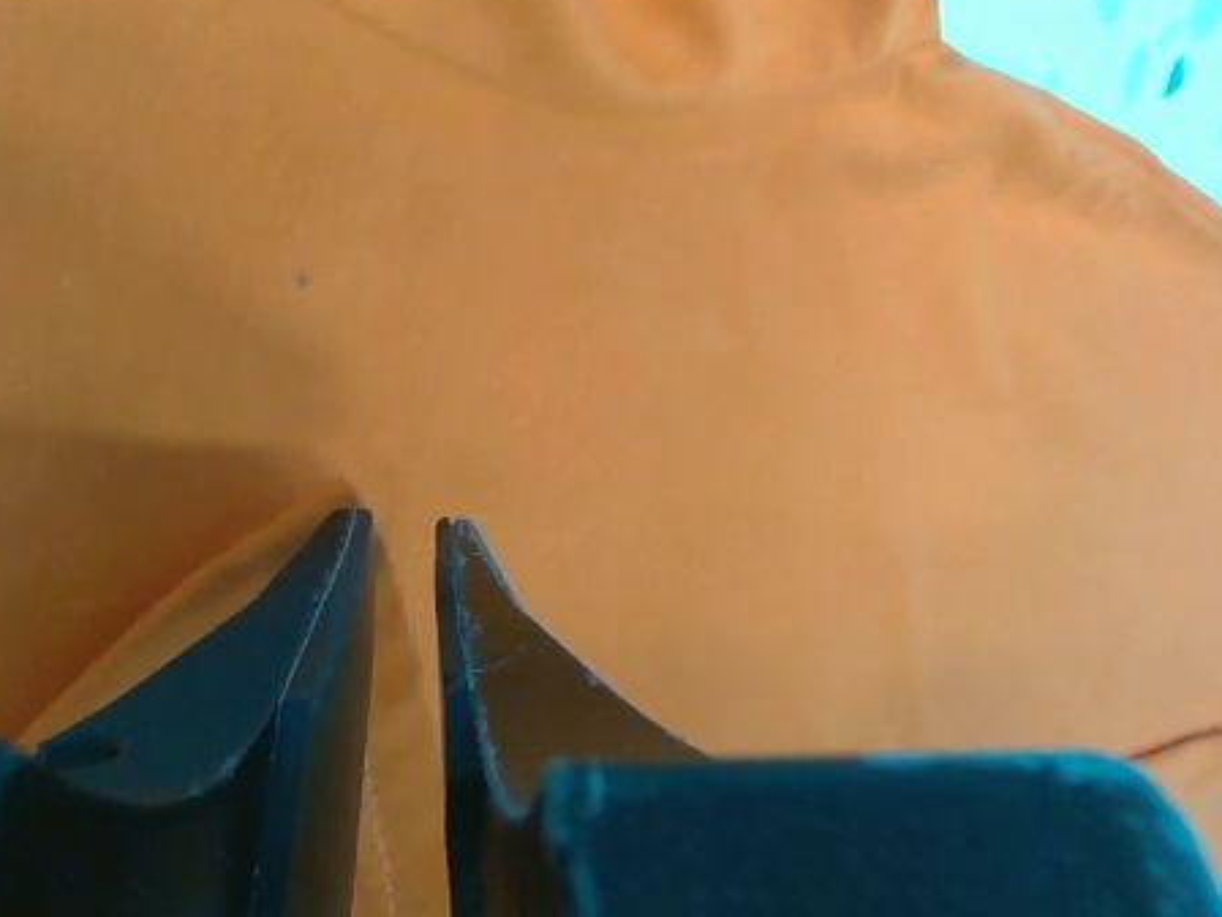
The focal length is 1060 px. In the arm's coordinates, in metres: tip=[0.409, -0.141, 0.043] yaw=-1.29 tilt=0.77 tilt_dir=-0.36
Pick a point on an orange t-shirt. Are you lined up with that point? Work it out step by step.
Orange t-shirt: at (151, 131)
Where the gripper would land if lowered straight down: (311, 466)
Gap right in the image ≈ -0.023 m
Gap up in the image ≈ 0.053 m
Image right, in the arm's axes = (cos(yaw), sin(yaw)) = (cos(-1.29), sin(-1.29)) = (0.277, -0.961)
Image up, in the arm's axes = (-sin(yaw), cos(yaw)) = (0.961, 0.277)
Move = gap right × image right + gap up × image up = -0.023 × (0.277, -0.961) + 0.053 × (0.961, 0.277) = (0.045, 0.037) m
New position = tip + move = (0.409, -0.141) + (0.045, 0.037) = (0.454, -0.104) m
Length of the move = √(0.045² + 0.037²) = 0.058 m
Lined up (within 0.02 m)? 0.058 ≥ 0.02, so no
